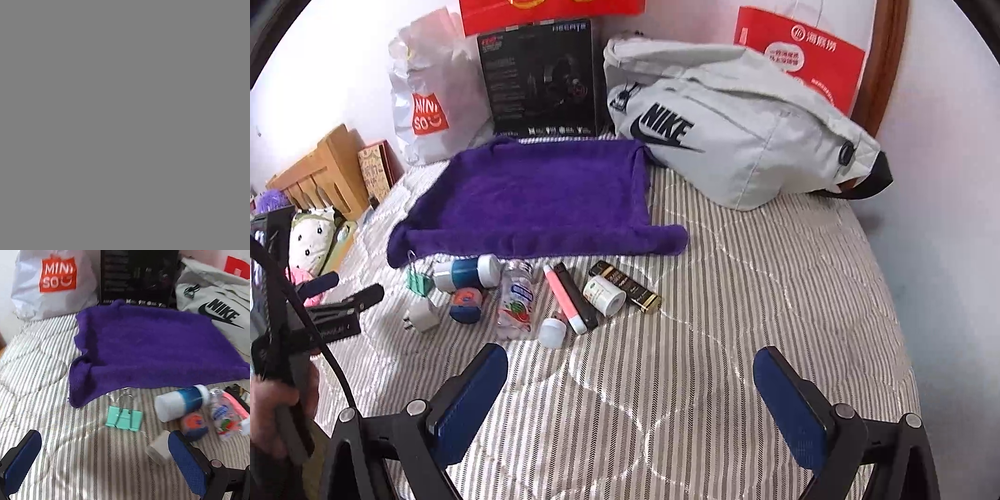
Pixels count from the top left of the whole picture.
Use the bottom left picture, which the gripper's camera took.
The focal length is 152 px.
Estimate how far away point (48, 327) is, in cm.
33.7
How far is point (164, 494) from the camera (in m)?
0.132
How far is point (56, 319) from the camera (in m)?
0.362
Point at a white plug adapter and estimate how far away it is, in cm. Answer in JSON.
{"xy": [158, 449], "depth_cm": 14.5}
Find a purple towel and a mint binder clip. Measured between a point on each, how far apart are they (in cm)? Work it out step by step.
Purple towel: at (152, 350), depth ≈ 27.1 cm
Mint binder clip: at (124, 416), depth ≈ 18.5 cm
Difference across the image ≈ 12.5 cm
Depth difference = 27.1 - 18.5 = 8.6 cm
Distance = sqrt(difference across the image^2 + depth difference^2) = sqrt(12.5^2 + 8.6^2) = 15.2 cm
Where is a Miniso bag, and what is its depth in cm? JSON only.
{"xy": [55, 273], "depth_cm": 25.0}
